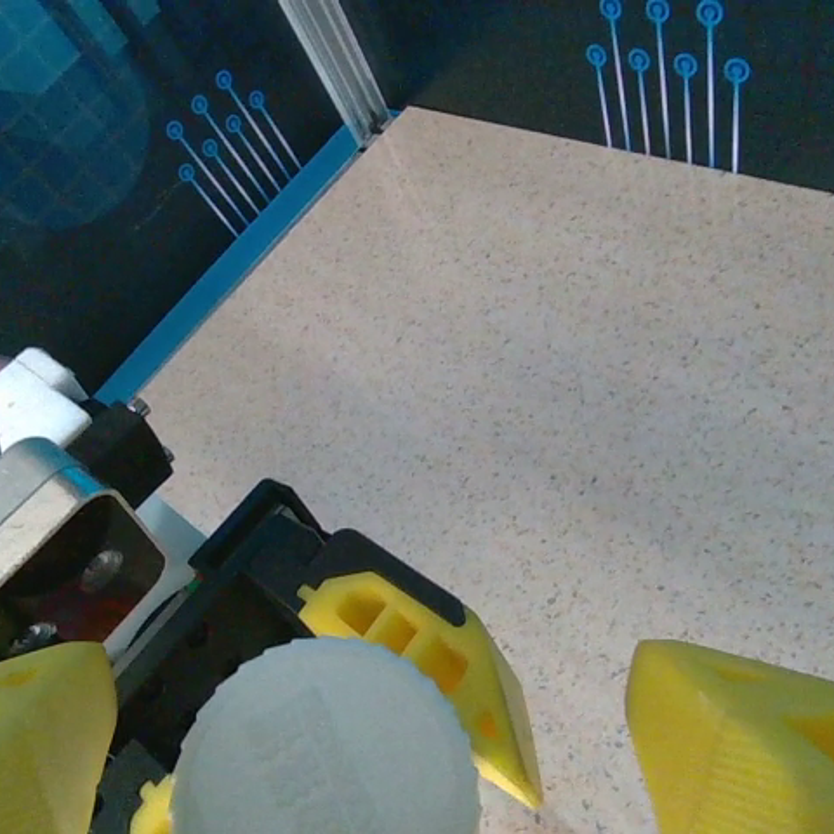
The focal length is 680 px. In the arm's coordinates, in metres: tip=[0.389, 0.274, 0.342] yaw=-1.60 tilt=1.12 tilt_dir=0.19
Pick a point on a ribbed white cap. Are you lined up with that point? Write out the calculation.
Ribbed white cap: pixel (322, 739)
Spot straight below the gripper: (368, 676)
Error right in the image ≈ -0.003 m
Error up in the image ≈ -0.009 m
Image right, in the arm's axes = (cos(yaw), sin(yaw)) = (cos(-1.60), sin(-1.60)) = (-0.029, -1.000)
Image up, in the arm's axes = (-sin(yaw), cos(yaw)) = (1.000, -0.029)
Move = error right × image right + error up × image up = -0.003 × (-0.029, -1.000) + (-0.009) × (1.000, -0.029) = (-0.009, 0.003) m
Target = tip + move = (0.389, 0.274) + (-0.009, 0.003) = (0.380, 0.277) m
Length of the move = √((-0.009)² + 0.003²) = 0.009 m
Lined up (within 0.02 m)? 0.009 < 0.02, so yes
